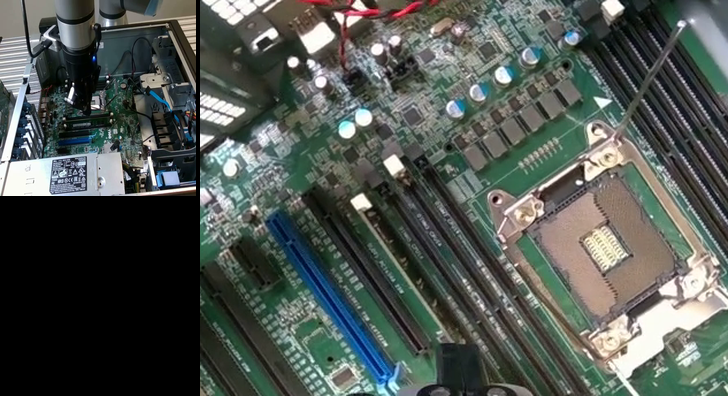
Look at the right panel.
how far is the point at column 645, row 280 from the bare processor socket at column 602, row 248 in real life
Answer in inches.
1.0 in
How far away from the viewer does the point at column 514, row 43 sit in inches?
8.3 in
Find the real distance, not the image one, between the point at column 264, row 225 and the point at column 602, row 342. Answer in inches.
6.5 in
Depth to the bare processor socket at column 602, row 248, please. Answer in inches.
8.5 in
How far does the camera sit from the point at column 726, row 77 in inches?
8.6 in
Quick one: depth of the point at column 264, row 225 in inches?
8.1 in
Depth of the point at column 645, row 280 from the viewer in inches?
8.5 in
